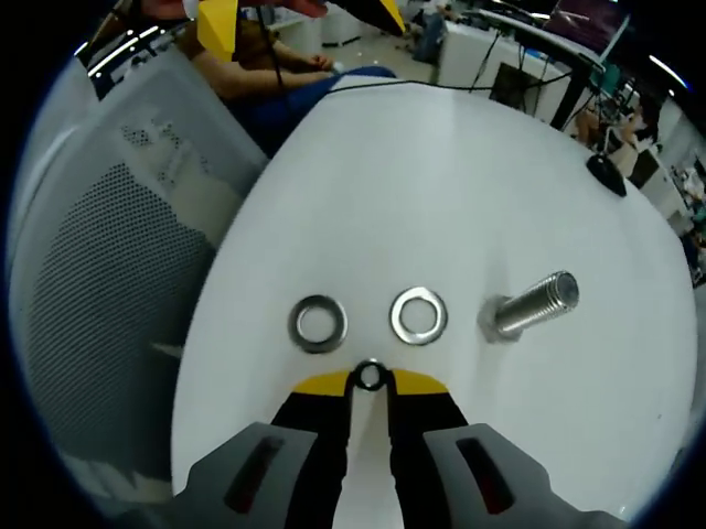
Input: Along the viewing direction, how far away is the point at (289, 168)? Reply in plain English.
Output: The point at (289, 168) sits 195 mm from the camera.
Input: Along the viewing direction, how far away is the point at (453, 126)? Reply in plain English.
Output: The point at (453, 126) sits 221 mm from the camera.
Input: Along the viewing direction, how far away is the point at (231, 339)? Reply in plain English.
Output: The point at (231, 339) sits 133 mm from the camera.
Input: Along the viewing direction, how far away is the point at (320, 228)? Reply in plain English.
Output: The point at (320, 228) sits 165 mm from the camera.
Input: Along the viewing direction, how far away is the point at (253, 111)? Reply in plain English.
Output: The point at (253, 111) sits 468 mm from the camera.
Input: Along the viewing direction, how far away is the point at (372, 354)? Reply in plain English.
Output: The point at (372, 354) sits 129 mm from the camera.
